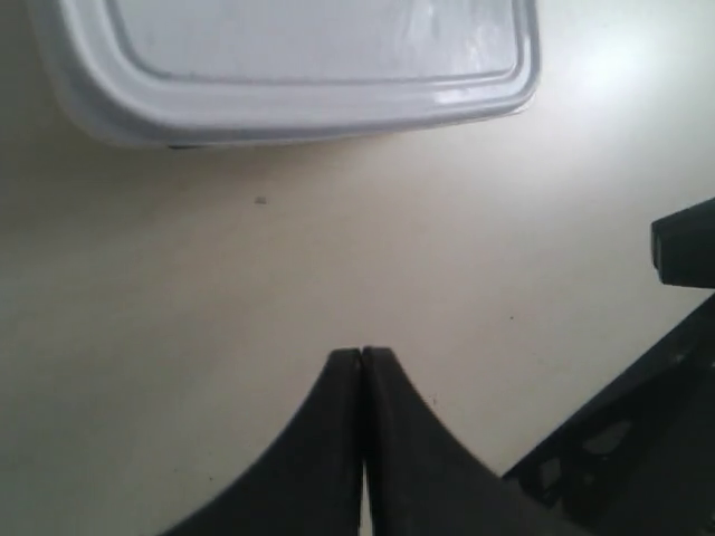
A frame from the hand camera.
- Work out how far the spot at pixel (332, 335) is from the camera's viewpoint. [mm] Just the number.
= 246
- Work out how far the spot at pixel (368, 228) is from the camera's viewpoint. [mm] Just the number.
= 259
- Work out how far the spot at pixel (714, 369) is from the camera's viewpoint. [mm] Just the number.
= 398
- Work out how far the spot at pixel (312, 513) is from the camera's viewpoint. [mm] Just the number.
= 61
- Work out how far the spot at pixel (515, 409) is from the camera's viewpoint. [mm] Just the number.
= 312
